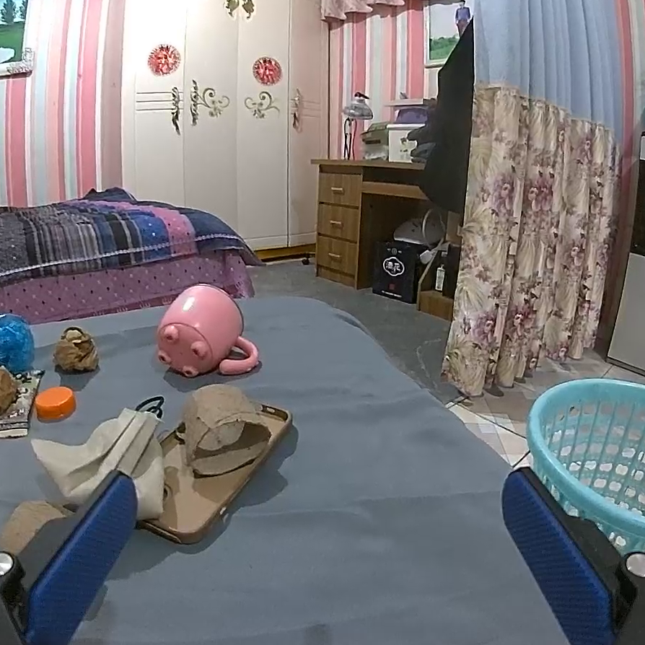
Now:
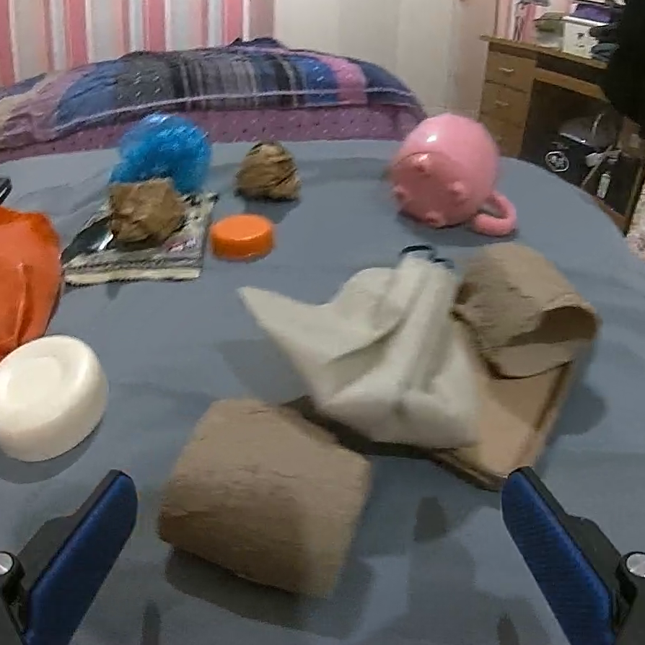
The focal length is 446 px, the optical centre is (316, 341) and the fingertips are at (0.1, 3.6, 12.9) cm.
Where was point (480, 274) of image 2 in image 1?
[189, 410]
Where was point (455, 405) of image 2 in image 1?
[144, 493]
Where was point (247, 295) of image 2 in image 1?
[33, 443]
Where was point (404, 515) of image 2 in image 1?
[128, 559]
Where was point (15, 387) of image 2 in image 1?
out of view
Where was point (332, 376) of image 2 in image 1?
[69, 483]
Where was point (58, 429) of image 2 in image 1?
out of view
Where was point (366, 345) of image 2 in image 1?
[87, 464]
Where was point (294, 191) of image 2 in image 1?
[94, 363]
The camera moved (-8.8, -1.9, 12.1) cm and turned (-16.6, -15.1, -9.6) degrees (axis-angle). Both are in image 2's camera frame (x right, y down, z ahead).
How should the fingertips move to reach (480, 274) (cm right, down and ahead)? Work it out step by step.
Match in image 1: (189, 410)
Lens distortion: too large to triangulate
Depth ≈ 20.3 cm
Right of the camera ≈ 7.9 cm
Down from the camera ≈ -3.2 cm
From the fingertips = (right, down, depth) − fingertips = (7.9, -3.2, 20.3) − (0.1, 3.6, 12.9) = (7.8, -6.8, 7.4) cm
Would closing now pinch that exact spot? no
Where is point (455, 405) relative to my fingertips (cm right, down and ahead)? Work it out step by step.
Match in image 1: (144, 493)
Lens distortion: too large to triangulate
Depth ≈ 14.4 cm
Right of the camera ≈ 4.7 cm
Down from the camera ≈ 2.1 cm
From the fingertips = (right, down, depth) − fingertips = (4.7, 2.1, 14.4) − (0.1, 3.6, 12.9) = (4.6, -1.5, 1.5) cm
Would closing now pinch that exact spot? no
